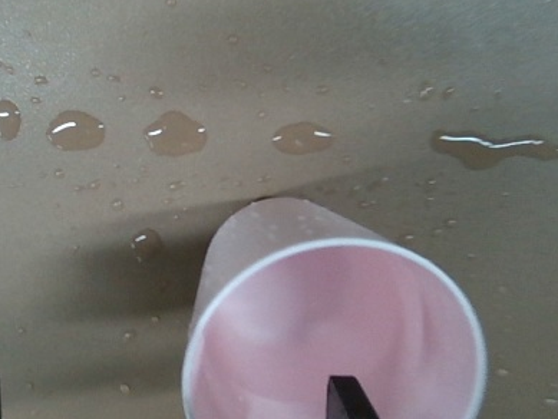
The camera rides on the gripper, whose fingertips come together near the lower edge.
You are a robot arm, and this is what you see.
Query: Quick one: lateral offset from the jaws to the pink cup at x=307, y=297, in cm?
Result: 5.3 centimeters to the right
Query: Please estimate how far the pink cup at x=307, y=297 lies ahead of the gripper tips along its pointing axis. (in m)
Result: 0.057 meters
